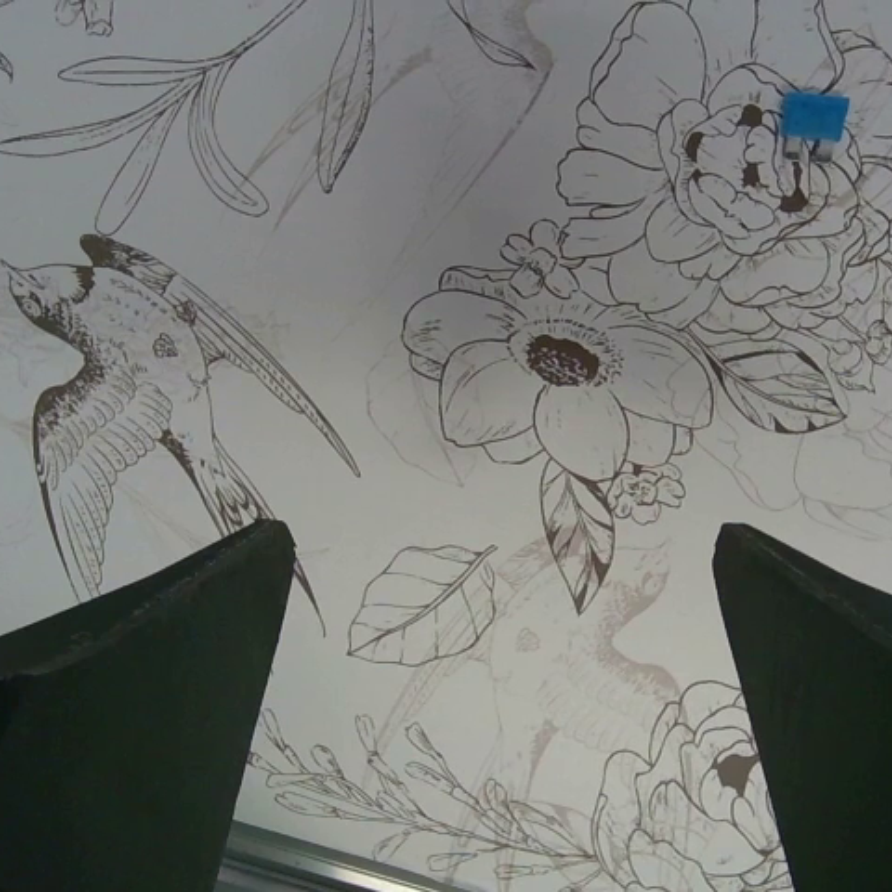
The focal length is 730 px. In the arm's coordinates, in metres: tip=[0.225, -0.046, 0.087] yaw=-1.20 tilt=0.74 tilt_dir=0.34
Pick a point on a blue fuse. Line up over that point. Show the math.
Blue fuse: pixel (813, 119)
Spot straight below the gripper: (483, 470)
Gap right in the image ≈ 0.100 m
Gap up in the image ≈ 0.106 m
Image right, in the arm's axes = (cos(yaw), sin(yaw)) = (cos(-1.20), sin(-1.20)) = (0.362, -0.932)
Image up, in the arm's axes = (-sin(yaw), cos(yaw)) = (0.932, 0.362)
Move = gap right · image right + gap up · image up = 0.100 · (0.362, -0.932) + 0.106 · (0.932, 0.362) = (0.135, -0.055) m
New position = tip + move = (0.225, -0.046) + (0.135, -0.055) = (0.360, -0.101) m
Distance to move = √(0.135² + (-0.055)²) = 0.146 m
Lined up already (within 0.02 m)? 0.146 ≥ 0.02, so no
